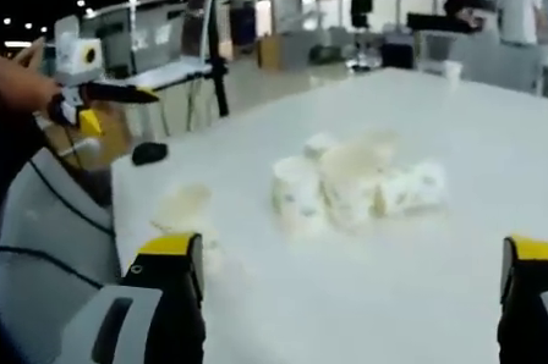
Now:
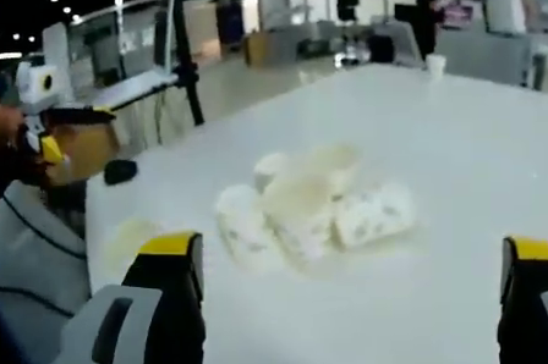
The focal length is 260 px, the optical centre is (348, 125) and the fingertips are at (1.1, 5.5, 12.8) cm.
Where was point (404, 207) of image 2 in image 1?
[440, 180]
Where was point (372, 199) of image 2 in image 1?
[413, 171]
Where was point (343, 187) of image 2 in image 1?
[385, 161]
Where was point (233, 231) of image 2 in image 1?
[289, 196]
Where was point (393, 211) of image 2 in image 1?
[432, 182]
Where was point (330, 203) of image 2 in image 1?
[376, 174]
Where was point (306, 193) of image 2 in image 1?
[357, 162]
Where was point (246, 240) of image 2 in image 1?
[301, 204]
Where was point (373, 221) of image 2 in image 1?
[413, 190]
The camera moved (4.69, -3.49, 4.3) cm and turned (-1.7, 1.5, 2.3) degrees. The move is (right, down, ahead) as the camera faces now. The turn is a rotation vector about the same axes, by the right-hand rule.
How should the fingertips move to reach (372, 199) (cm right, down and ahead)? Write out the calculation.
In image 1: (413, 171)
Lens distortion: small
With the camera's turn undone = (413, 171) rotated by (1.7, -1.5, -2.3) degrees = (407, 160)
Parallax in y = 160 - 199 = -39 px
Pixels from centre = 160 - 125 = 35 px
Depth = (focal length × move down - pixels from centre × move ahead) / parallax = (260 × (-3.49) - 35 × 4.3) / (-39) = (-907.4 - 150.5) / (-39) = -1057.9 / (-39) = 27.1 cm
Right of the camera ≈ 2.6 cm
Down from the camera ≈ 8.1 cm
Offset = (right, down, depth) - fingertips = (2.6, 8.1, 27.1) - (1.1, 5.5, 12.8) = (1.5, 2.6, 14.3) cm
Is that point where the fingertips would close? no
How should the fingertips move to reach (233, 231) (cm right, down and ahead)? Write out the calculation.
In image 1: (289, 196)
Lens distortion: too large to triangulate
Depth by eye ≈ 22.3 cm
Right of the camera ≈ -11.5 cm
Down from the camera ≈ 10.6 cm
Offset = (right, down, depth) - fingertips = (-11.5, 10.6, 22.3) - (1.1, 5.5, 12.8) = (-12.6, 5.1, 9.5) cm
Is that point where the fingertips would close? no
